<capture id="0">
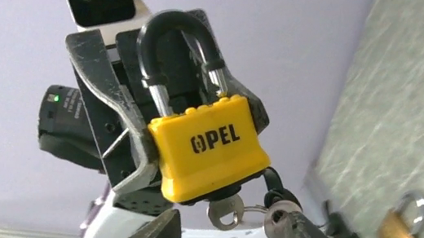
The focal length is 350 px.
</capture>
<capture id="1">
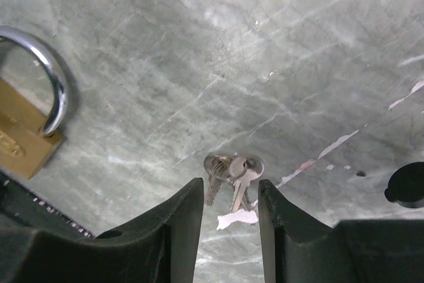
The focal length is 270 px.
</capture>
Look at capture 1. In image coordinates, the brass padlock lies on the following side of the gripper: left.
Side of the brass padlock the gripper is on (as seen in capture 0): left
